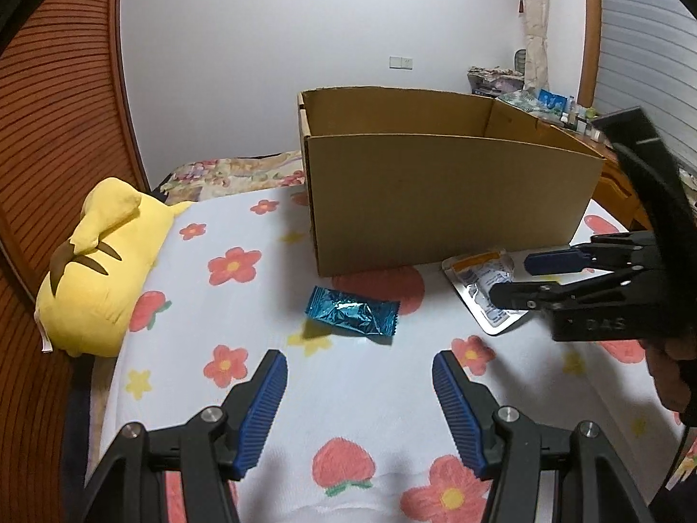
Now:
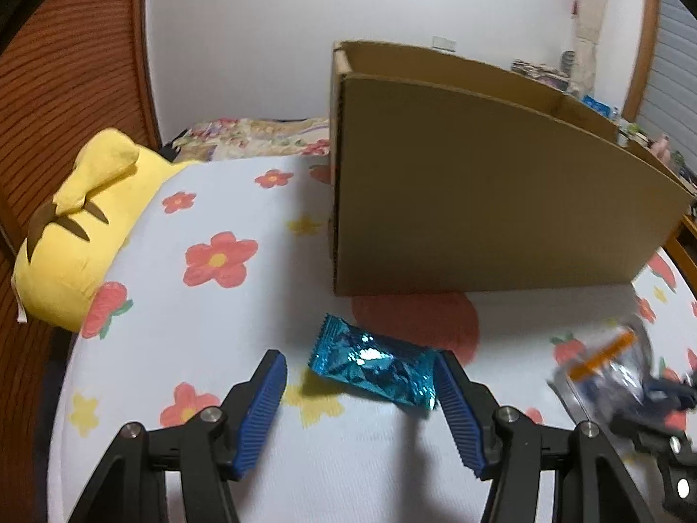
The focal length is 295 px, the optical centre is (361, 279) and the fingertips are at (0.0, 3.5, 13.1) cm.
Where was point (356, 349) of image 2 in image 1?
[336, 303]
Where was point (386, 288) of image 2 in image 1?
[354, 267]
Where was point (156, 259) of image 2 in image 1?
[184, 272]
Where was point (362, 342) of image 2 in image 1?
[340, 299]
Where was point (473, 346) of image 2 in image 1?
[420, 299]
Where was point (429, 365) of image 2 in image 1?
[389, 311]
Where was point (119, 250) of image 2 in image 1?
[150, 270]
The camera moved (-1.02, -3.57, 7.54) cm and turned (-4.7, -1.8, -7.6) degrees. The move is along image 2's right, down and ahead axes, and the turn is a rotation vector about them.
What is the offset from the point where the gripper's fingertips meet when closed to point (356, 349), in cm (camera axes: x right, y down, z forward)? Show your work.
Same point in image 1: (336, 303)
Lens distortion: small
Corrected for the turn = (336, 303) rotated by (4.7, 1.8, 7.6) degrees = (344, 276)
Shift in y = 276 - 349 = -73 px
Pixels from centre = 276 - 279 = -3 px
Depth = (focal length · move down - pixels from centre · move ahead) / shift = (295 · (-3.57) - (-3) · 7.54) / (-73) = (-1053.15 - (-22.62)) / (-73) = -1030.53 / (-73) = 14.1 cm
Right of the camera = (x - centre x) · depth / focal length = (356 - 361) · 14.1 / 295 = -0.2 cm
Down from the camera = (y - centre y) · depth / focal length = (349 - 279) · 14.1 / 295 = 3.3 cm
From the fingertips = (right, down, depth) - fingertips = (-0.2, 3.3, 14.1) - (0.0, 3.5, 13.1) = (-0.2, -0.2, 1.0) cm
Between the fingers? maybe
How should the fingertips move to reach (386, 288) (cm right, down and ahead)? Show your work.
Same point in image 1: (354, 267)
Lens distortion: small
Corrected for the turn = (354, 267) rotated by (4.7, 1.8, 7.6) degrees = (367, 242)
Shift in y = 242 - 288 = -46 px
Pixels from centre = 242 - 279 = -37 px
Depth = (focal length · move down - pixels from centre · move ahead) / shift = (295 · (-3.57) - (-37) · 7.54) / (-46) = (-1053.15 - (-278.98)) / (-46) = -774.17 / (-46) = 16.8 cm
Right of the camera = (x - centre x) · depth / focal length = (386 - 361) · 16.8 / 295 = 1.4 cm
Down from the camera = (y - centre y) · depth / focal length = (288 - 279) · 16.8 / 295 = 0.5 cm
From the fingertips = (right, down, depth) - fingertips = (1.4, 0.5, 16.8) - (0.0, 3.5, 13.1) = (1.4, -3.0, 3.7) cm
Between the fingers? no
